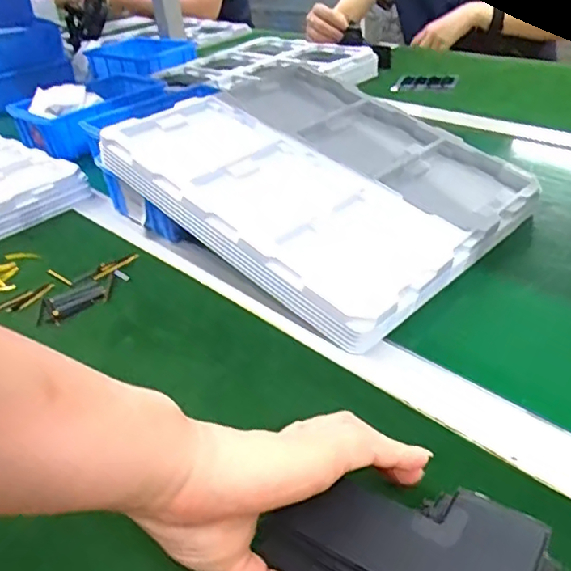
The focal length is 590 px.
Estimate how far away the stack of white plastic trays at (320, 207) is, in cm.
55.6
